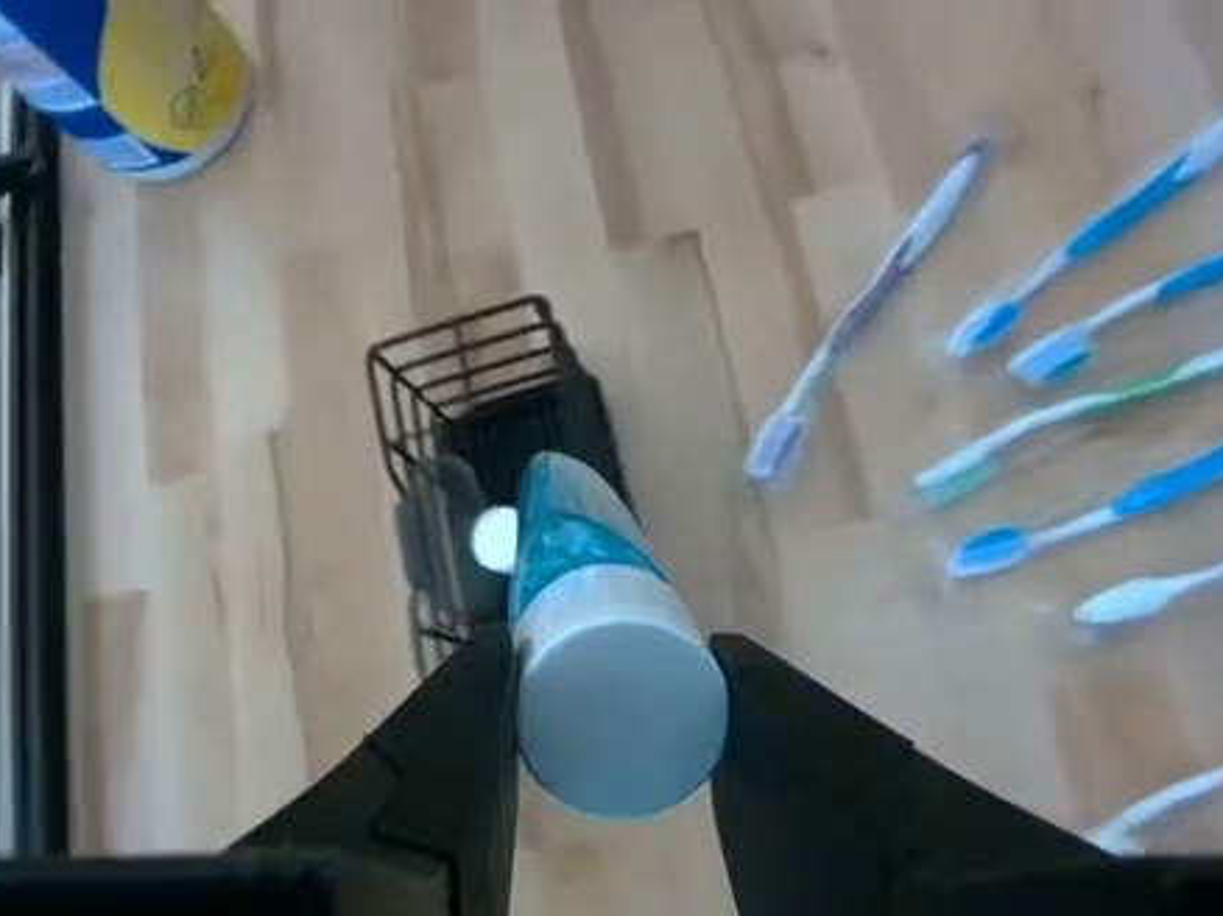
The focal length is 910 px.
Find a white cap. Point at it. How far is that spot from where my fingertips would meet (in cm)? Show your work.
Where the fingertips would meet: pixel (611, 669), depth ≈ 11.0 cm
White cap: pixel (621, 680), depth ≈ 9.0 cm
Ahead = object depth - fingertip depth = 9.0 - 11.0 = -2.0 cm
Right of the fingertips ≈ -0.1 cm
Down from the fingertips ≈ -0.2 cm
Total distance = √(ahead² + right² + down²) = √((-2.0)² + (-0.1)² + (-0.2)²) = 2.0 cm
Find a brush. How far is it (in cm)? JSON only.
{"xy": [1001, 545], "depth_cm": 32.7}
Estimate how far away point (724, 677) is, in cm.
9.2
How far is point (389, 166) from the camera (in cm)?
43.1
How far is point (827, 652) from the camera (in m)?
0.34
